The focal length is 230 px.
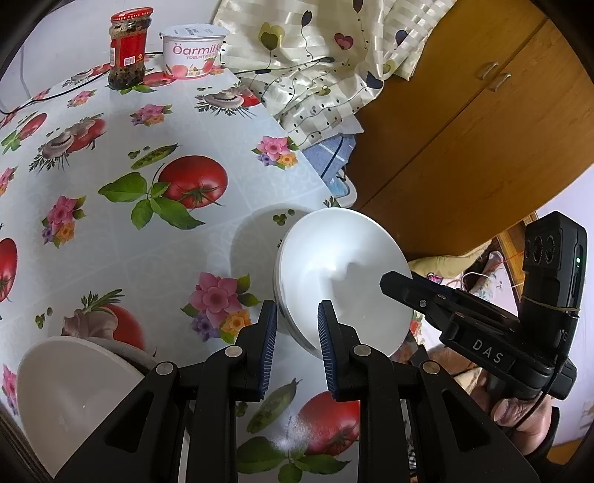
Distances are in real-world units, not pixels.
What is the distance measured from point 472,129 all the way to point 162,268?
847 mm

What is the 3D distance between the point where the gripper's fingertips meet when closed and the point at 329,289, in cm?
5.5

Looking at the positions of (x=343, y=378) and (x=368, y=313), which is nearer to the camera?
(x=343, y=378)

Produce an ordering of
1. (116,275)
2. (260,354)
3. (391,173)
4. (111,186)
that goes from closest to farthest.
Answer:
(260,354) → (116,275) → (111,186) → (391,173)

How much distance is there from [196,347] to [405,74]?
3.038 feet

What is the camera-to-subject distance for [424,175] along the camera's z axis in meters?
0.705

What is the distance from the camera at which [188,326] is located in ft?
0.476

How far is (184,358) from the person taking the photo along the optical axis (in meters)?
0.134

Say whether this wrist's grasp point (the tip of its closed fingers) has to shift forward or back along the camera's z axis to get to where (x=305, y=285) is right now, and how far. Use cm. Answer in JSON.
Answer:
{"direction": "forward", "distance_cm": 3.8}

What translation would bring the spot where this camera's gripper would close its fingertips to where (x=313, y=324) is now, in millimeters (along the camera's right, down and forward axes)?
(13, 18, 25)

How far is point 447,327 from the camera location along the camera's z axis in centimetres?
10.4

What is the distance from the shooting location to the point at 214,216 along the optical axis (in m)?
0.188

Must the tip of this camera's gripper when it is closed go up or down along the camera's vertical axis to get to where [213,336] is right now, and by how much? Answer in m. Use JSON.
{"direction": "down", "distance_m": 0.028}

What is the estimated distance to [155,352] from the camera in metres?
0.127

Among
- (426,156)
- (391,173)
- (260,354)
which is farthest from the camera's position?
(391,173)

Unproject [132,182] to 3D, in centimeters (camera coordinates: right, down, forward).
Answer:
(-15.3, -6.3, 16.7)

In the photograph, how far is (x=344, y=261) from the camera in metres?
0.181

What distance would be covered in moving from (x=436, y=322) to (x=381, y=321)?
46 millimetres

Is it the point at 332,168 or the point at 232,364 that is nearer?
the point at 232,364

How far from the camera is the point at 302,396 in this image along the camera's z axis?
0.502 feet

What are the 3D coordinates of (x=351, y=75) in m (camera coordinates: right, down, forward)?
(0.125, -0.387, 0.387)

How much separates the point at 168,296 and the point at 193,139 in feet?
0.560

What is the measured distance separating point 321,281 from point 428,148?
75.4 cm

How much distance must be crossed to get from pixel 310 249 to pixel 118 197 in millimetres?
178

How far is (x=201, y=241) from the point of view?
6.88 inches

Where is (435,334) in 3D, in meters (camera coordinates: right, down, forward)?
(0.480, 0.290, 0.635)
